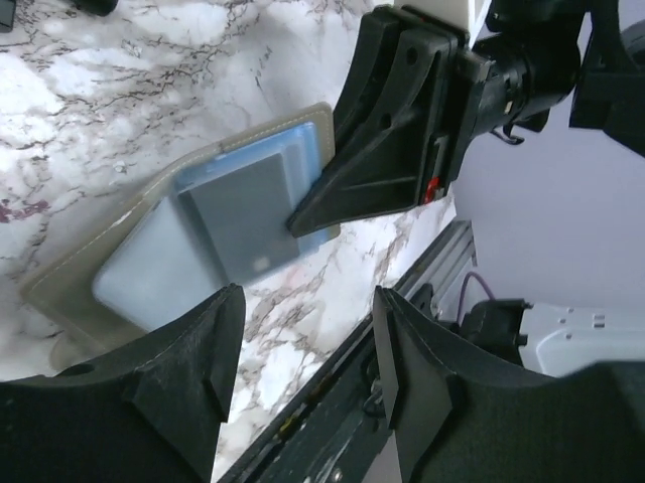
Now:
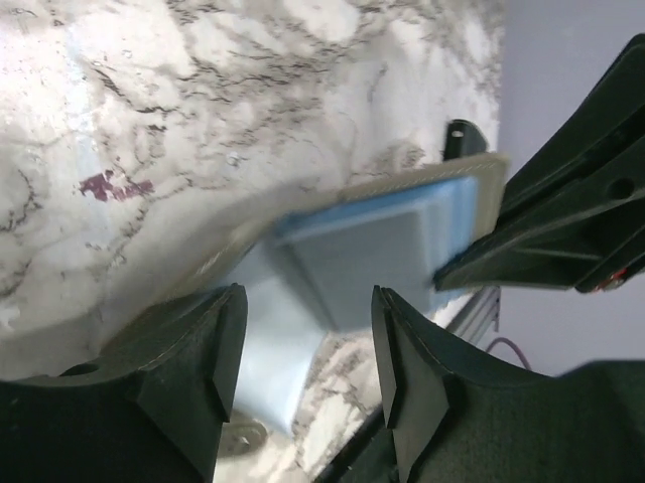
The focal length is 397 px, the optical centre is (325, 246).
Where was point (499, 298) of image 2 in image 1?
[472, 235]
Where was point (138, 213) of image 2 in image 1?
[40, 226]
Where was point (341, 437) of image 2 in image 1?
[299, 378]
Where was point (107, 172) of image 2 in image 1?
[3, 201]
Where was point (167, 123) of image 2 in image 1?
[48, 152]
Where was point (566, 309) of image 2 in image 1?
[534, 232]
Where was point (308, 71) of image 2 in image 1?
[181, 76]
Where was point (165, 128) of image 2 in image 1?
[47, 156]
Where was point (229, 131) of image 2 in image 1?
[110, 145]
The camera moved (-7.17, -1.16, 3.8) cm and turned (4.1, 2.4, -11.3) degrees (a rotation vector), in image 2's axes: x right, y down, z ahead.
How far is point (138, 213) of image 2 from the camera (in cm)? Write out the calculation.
In image 1: (40, 226)
Lens distortion: small
Corrected for the turn = (40, 226) rotated by (-4.1, -2.4, 11.3) degrees = (23, 196)
Shift in x = 23 − 138 = -115 px
Pixels from centre = 23 − 325 = -302 px
Depth = (focal length × move right − pixels from centre × move ahead) ÷ shift = (397 × (-7.17) − (-302) × 3.8) ÷ (-115) = (-2846.49 − (-1147.6)) ÷ (-115) = -1698.89 ÷ (-115) = 14.8 cm
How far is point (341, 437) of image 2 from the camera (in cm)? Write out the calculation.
In image 1: (299, 378)
Lens distortion: small
Corrected for the turn = (299, 378) rotated by (-4.1, -2.4, 11.3) degrees = (252, 401)
Shift in x = 252 − 341 = -89 px
Pixels from centre = 252 − 325 = -73 px
Depth = (focal length × move right − pixels from centre × move ahead) ÷ shift = (397 × (-7.17) − (-73) × 3.8) ÷ (-89) = (-2846.49 − (-277.4)) ÷ (-89) = -2569.09 ÷ (-89) = 28.9 cm
